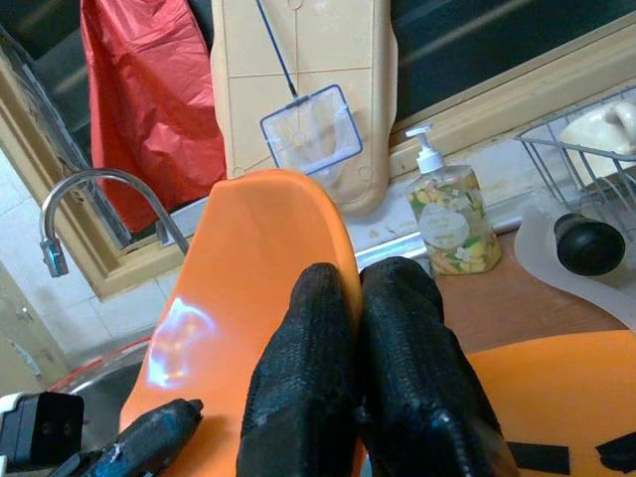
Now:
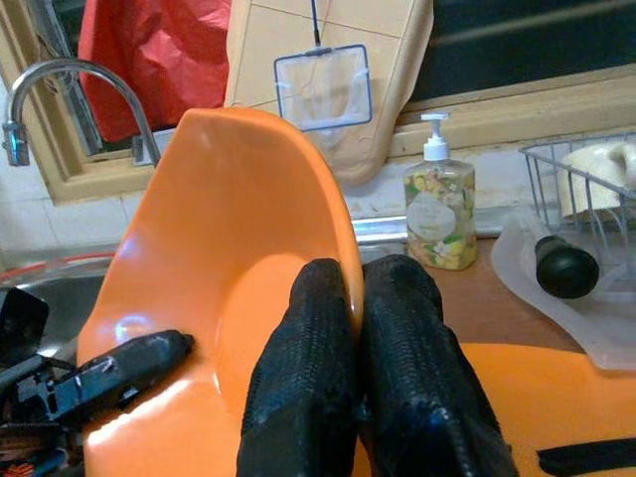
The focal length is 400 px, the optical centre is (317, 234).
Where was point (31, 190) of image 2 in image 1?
[78, 293]
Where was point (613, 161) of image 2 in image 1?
[611, 123]
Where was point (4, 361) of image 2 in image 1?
[60, 463]
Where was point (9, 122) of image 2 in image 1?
[45, 240]
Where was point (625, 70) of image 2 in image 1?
[600, 31]
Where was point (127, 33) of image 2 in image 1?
[130, 133]
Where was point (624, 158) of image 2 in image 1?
[619, 118]
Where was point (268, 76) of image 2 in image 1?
[259, 136]
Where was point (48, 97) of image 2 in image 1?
[77, 207]
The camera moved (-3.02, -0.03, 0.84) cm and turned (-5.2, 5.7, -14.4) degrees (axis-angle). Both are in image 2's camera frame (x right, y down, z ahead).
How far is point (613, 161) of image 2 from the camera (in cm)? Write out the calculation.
Match in image 1: (611, 123)
Lens distortion: small
Without the rotation = (611, 123) rotated by (5.2, -5.7, 14.4) degrees = (580, 161)
Shift in x = 580 - 613 = -33 px
Pixels from centre = 580 - 317 = 263 px
Depth = (focal length * move right - pixels from centre * move ahead) / shift = (400 * (-3.02) - 263 * 0.84) / (-33) = (-1208 - 220.92) / (-33) = -1428.92 / (-33) = 43.3 cm
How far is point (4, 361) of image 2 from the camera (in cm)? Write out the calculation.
Match in image 1: (60, 463)
Lens distortion: small
Without the rotation = (60, 463) rotated by (5.2, -5.7, 14.4) degrees = (-36, 356)
Shift in x = -36 - 4 = -40 px
Pixels from centre = -36 - 317 = -353 px
Depth = (focal length * move right - pixels from centre * move ahead) / shift = (400 * (-3.02) - (-353) * 0.84) / (-40) = (-1208 - (-296.52)) / (-40) = -911.48 / (-40) = 22.8 cm
